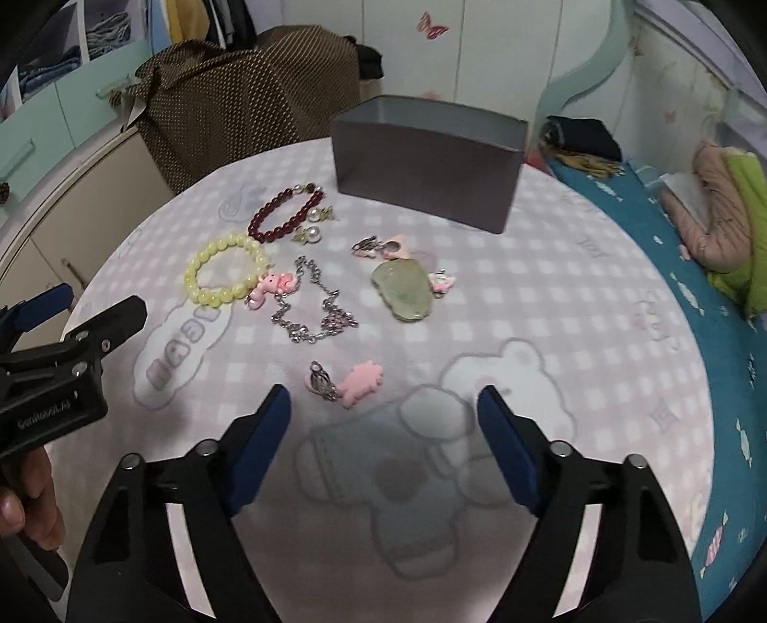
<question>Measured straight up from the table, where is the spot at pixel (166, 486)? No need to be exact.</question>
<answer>61 mm</answer>
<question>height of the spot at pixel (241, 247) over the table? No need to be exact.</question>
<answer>0 mm</answer>
